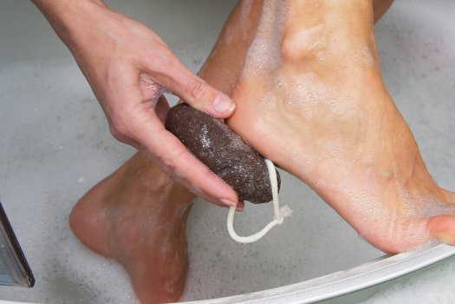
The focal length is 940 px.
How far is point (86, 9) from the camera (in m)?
0.670
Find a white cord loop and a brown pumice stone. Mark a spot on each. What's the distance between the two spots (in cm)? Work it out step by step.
White cord loop: at (276, 212), depth ≈ 66.0 cm
Brown pumice stone: at (222, 152), depth ≈ 65.2 cm
Offset in the image plane ≈ 5.6 cm
Depth offset = 66.0 − 65.2 = 0.8 cm
Total distance = √(offset in the image plane² + depth offset²) = √(5.6² + 0.8²) = 5.7 cm
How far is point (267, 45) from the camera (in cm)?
71.0
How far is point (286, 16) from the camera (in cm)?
68.6
